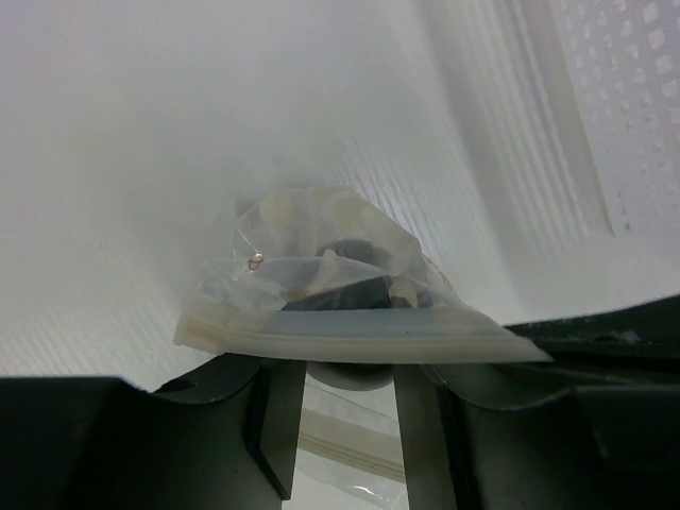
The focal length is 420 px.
Question: I'd like to know the distance between pixel (x=56, y=170) and the zip-top bag at (x=308, y=228). Answer in m. Leave out the unit.
Answer: 0.114

Question: At what distance from the camera does the zip-top bag at (x=308, y=228) appear? Answer in m. Leave out the unit.
Answer: 0.203

Question: Which one is more in the foreground, pixel (x=357, y=150) or pixel (x=264, y=350)?
Answer: pixel (x=264, y=350)

Question: Estimate the distance that separates pixel (x=95, y=217) and pixel (x=45, y=190). Answer in m. Leave out the unit.
Answer: 0.023

Question: What's the depth to pixel (x=301, y=126)? Answer in m. Leave out the unit.
Answer: 0.206

Question: i need the depth for pixel (x=349, y=107)
Answer in m. Leave out the unit.
Answer: 0.211

Question: i need the depth for pixel (x=95, y=217)
Answer in m. Leave out the unit.
Answer: 0.184

Question: Guess how far pixel (x=56, y=170) is from the lens. Answer in m. Leave out the unit.
Answer: 0.180

